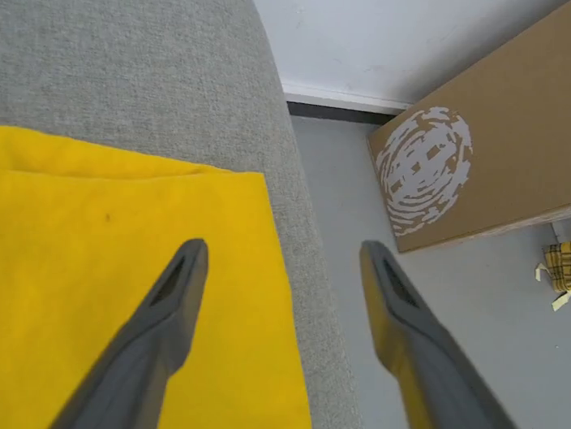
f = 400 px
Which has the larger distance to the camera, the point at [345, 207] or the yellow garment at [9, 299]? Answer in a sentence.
The point at [345, 207] is the farther one.
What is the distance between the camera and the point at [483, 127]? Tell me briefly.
Somewhere near 58.7 centimeters.
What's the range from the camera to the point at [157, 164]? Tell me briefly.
Approximately 17.6 centimeters.
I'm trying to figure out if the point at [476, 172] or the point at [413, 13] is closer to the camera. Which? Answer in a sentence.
Pretty sure it's the point at [413, 13].
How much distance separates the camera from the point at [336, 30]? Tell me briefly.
Roughly 52.7 centimeters.
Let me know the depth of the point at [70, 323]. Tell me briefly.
Depth: 12.2 centimeters.
